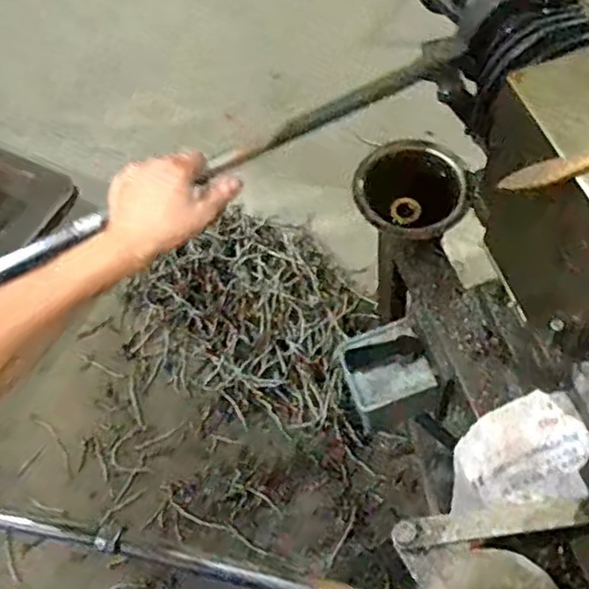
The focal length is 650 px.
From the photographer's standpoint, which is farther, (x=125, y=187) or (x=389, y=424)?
(x=389, y=424)

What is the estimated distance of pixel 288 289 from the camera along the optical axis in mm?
1433

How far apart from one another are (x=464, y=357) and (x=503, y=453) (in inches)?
4.50

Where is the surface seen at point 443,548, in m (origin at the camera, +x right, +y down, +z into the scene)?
(0.103, 0.174, 0.457)

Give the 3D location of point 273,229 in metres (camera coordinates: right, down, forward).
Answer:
(-0.047, -0.150, 1.512)

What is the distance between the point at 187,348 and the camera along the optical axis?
1.53 m

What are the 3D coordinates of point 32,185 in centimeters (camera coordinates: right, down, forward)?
(-62.7, -26.5, 160.9)

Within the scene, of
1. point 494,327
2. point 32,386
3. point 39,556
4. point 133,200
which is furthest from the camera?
point 32,386

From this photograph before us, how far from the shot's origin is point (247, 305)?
143.7 centimetres

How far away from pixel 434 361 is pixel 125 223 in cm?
38.2

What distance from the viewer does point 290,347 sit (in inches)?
56.55

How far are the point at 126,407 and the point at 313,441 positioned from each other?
43.1 centimetres

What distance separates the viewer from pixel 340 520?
132.9 cm

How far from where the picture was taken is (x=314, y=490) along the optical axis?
136.4 cm

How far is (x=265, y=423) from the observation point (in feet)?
4.72

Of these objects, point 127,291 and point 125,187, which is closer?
point 125,187

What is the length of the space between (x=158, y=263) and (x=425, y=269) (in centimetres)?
95.0

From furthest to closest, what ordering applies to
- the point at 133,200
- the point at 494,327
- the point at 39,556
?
the point at 39,556, the point at 494,327, the point at 133,200

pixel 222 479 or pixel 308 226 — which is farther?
pixel 308 226

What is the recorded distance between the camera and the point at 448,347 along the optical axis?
726 mm

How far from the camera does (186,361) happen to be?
1.52 meters

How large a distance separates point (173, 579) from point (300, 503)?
27.5 centimetres

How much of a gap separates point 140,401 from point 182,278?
289mm
